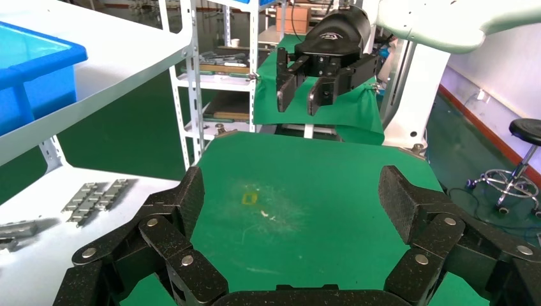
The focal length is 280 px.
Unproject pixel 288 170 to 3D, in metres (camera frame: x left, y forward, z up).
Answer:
(-0.041, 0.660, -0.033)

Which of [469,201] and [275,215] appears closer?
[275,215]

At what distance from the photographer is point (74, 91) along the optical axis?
0.32 m

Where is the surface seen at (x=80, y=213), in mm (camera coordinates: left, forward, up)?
(441, 635, -131)

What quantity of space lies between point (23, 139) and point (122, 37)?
0.33m

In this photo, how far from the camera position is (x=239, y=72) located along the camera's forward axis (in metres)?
1.53

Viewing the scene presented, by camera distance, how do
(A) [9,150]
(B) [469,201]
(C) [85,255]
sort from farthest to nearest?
(B) [469,201] > (A) [9,150] > (C) [85,255]

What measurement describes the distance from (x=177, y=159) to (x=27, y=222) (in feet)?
4.64

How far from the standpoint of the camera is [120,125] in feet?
7.67

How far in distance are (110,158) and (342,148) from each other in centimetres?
179.0

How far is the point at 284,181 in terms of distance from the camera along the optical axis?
2.050 ft

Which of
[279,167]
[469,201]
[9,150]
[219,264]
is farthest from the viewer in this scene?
[469,201]

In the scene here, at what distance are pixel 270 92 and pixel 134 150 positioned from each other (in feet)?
4.40

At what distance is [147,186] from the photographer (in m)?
0.75

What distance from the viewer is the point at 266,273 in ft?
1.41

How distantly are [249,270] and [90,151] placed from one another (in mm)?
2056

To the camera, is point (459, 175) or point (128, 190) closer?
point (128, 190)

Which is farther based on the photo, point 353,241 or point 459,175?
point 459,175

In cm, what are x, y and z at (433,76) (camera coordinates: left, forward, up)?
(-89.2, 151.4, 43.8)

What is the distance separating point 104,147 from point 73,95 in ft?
6.65

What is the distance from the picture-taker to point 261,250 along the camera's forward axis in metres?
0.46

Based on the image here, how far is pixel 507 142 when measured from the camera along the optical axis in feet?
7.94

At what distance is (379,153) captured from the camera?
2.463ft
